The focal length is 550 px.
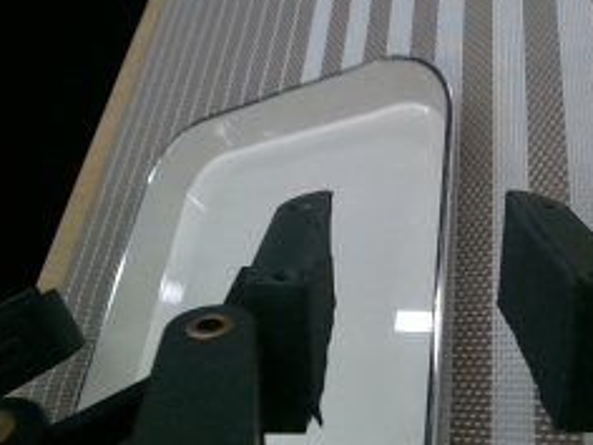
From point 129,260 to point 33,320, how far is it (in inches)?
2.28

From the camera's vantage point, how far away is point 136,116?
336 mm

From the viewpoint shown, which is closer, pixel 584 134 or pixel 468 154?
pixel 584 134

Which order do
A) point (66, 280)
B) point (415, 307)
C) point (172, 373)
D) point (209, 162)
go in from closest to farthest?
1. point (172, 373)
2. point (415, 307)
3. point (209, 162)
4. point (66, 280)

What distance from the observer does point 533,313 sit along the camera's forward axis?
3.16 inches

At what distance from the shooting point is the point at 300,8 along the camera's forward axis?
0.878ft

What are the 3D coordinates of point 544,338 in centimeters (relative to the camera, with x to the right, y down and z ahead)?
(3.7, 1.7, 7.7)

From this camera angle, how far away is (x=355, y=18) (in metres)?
0.23

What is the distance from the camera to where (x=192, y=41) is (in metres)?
0.33

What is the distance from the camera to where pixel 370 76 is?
19.6cm

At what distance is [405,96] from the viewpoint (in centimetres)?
19.4

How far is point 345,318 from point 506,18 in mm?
116

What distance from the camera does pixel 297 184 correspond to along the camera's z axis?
217mm

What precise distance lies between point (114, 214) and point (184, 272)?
8.2 cm

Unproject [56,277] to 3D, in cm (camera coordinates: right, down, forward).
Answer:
(-12.9, 3.0, 31.8)

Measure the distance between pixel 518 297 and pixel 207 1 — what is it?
30.6 cm

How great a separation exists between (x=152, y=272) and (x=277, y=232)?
171 mm

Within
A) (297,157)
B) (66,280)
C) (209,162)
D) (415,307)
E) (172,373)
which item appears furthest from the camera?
(66,280)

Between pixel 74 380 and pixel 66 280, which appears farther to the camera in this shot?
pixel 66 280

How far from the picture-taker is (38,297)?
7.62 inches

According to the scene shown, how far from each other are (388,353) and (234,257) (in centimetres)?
8.5

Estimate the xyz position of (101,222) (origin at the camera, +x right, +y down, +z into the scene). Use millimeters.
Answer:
(-103, 0, 309)

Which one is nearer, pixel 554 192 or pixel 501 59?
pixel 554 192
